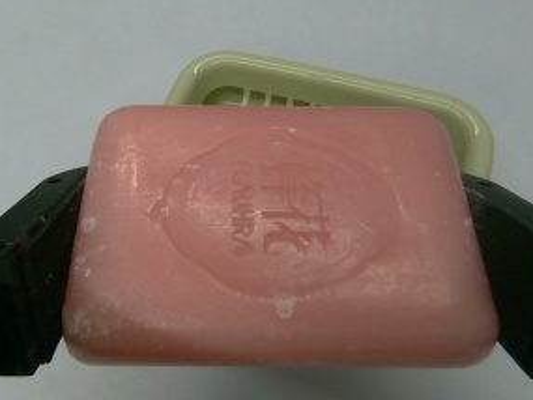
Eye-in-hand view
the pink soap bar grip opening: 4.7 centimetres.
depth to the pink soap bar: 6.8 centimetres.
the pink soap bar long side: 7.1 centimetres.
